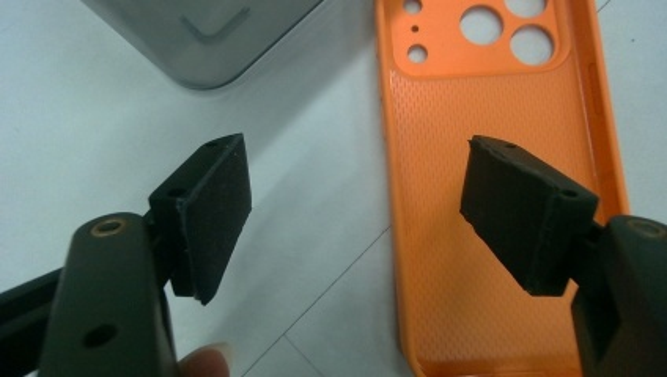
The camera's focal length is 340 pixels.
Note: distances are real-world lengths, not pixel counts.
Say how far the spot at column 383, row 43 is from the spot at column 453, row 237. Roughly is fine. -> 8 centimetres
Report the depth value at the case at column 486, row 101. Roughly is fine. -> 13 centimetres
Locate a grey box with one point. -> column 195, row 40
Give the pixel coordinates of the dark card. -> I can't tell, because I don't see any dark card.
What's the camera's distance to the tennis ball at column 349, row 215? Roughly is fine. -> The camera can't see the tennis ball from here.
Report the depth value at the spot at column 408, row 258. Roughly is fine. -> 12 centimetres
